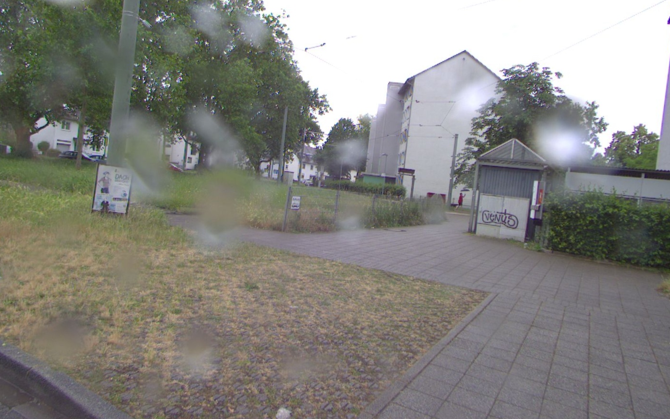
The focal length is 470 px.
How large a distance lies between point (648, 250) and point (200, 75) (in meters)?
35.3

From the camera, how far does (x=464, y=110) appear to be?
5456 cm

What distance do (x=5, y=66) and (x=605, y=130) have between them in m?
69.1

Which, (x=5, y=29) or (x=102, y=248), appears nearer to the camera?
(x=102, y=248)

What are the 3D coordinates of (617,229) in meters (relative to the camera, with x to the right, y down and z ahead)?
(6.99, 0.46, 11.97)

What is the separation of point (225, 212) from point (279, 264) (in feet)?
21.7

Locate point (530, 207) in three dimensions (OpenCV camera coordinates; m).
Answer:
(6.38, -0.07, 15.66)

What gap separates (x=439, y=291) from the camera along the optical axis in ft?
23.0

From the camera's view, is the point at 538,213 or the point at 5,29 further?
the point at 5,29

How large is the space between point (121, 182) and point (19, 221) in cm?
205

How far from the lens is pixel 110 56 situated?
2226 centimetres

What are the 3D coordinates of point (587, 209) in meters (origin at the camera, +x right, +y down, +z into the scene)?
(6.44, -0.01, 12.29)

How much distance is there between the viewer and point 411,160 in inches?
2163

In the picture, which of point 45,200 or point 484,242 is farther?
point 484,242

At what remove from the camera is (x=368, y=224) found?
51.8 feet

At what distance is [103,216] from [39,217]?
1.44m

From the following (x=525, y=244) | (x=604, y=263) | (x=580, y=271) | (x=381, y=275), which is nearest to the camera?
(x=381, y=275)

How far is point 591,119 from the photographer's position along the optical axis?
65.9 metres

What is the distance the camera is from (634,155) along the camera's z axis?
70.0 metres

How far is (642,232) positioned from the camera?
1175cm

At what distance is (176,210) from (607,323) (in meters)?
11.6

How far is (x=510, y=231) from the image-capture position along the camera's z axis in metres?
15.7

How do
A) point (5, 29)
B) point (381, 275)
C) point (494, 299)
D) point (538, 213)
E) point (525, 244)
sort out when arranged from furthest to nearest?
point (5, 29) → point (525, 244) → point (538, 213) → point (381, 275) → point (494, 299)
